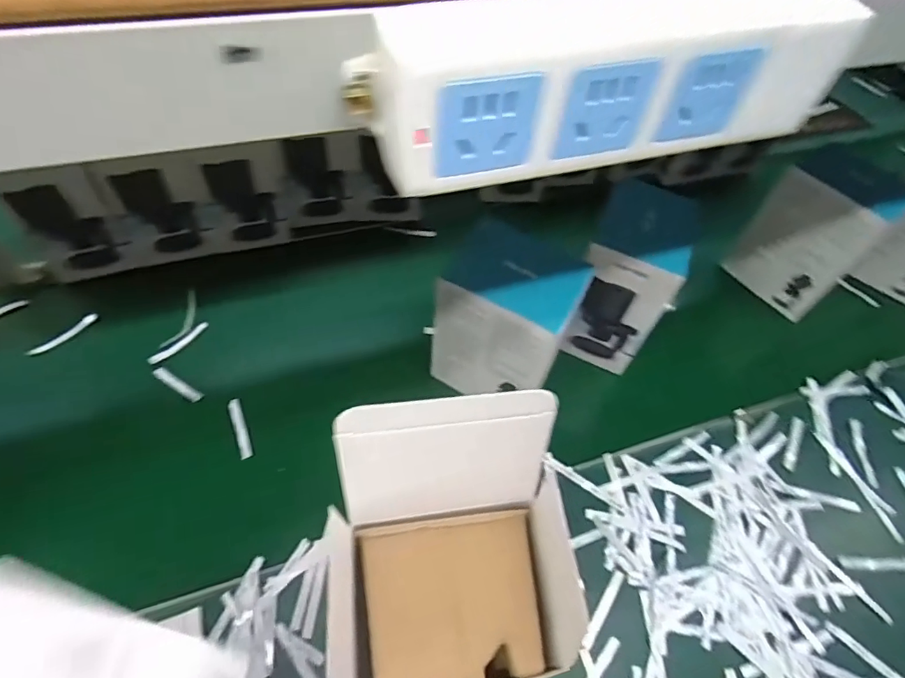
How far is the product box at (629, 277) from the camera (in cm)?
72.5
